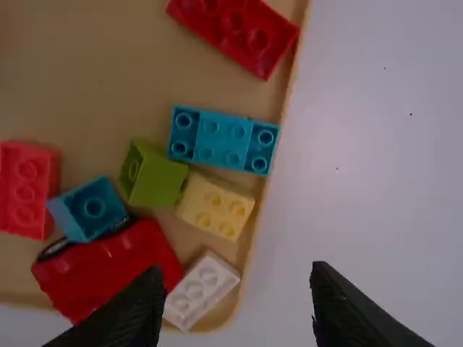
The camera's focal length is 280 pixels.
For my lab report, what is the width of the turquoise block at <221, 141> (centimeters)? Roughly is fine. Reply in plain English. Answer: Edge to edge, the turquoise block at <221, 141> spans 3 centimeters.
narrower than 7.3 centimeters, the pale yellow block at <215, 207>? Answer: Yes.
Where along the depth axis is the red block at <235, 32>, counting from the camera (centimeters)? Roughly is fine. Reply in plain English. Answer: From the lens, the red block at <235, 32> is about 15 centimeters away.
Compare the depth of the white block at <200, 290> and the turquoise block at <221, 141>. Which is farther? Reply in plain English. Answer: For the white block at <200, 290> versus the turquoise block at <221, 141>, the deeper object is the white block.
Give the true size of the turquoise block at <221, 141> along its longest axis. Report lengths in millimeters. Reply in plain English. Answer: A ruler laid along the turquoise block at <221, 141> would read about 64 millimeters.
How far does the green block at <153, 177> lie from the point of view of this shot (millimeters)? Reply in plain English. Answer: The green block at <153, 177> lies at roughly 169 millimeters from the camera.
